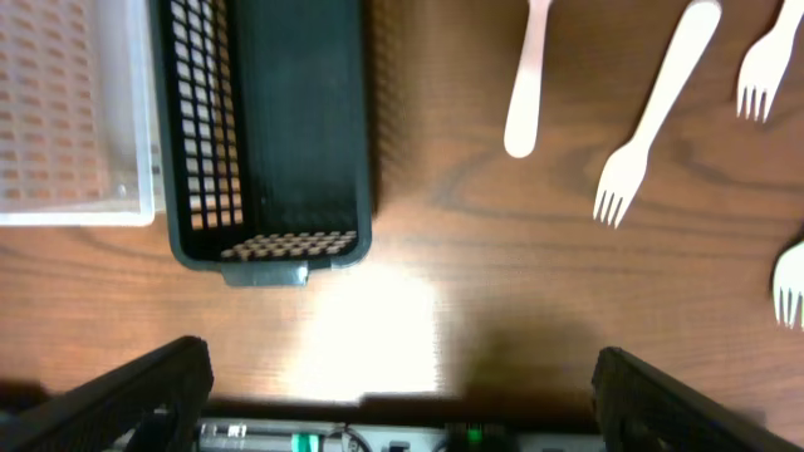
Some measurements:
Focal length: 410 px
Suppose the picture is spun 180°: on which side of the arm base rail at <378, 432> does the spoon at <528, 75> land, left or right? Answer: left
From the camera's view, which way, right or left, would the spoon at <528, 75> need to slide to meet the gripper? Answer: left
